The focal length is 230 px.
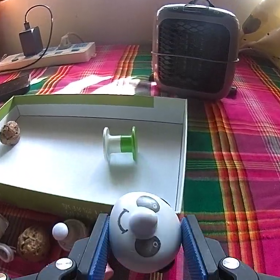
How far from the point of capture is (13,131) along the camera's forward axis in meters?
0.238

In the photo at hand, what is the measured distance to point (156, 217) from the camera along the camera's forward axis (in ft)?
0.324

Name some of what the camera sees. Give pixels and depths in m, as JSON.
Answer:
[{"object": "round grey panda-face toy", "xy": [144, 233], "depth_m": 0.096}, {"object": "small fan heater", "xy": [195, 58], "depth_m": 0.268}]

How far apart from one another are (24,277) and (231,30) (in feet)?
0.978

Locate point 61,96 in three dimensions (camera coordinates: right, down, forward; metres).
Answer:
(-0.097, -0.055, 0.268)

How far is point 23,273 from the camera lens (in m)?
0.135

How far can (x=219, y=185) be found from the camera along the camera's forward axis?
0.196 m

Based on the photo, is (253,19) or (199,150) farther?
(253,19)

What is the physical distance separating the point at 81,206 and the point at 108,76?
0.284m

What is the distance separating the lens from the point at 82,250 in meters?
0.082

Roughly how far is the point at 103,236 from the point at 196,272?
44 millimetres

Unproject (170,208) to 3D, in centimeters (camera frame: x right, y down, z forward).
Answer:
(1.6, 3.6, 11.4)

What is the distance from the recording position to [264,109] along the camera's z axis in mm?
297

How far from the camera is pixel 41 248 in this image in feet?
0.447

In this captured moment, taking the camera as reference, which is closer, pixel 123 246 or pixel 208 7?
pixel 123 246

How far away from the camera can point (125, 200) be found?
0.112 meters

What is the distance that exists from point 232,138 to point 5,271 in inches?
10.48

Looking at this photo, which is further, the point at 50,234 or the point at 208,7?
the point at 208,7
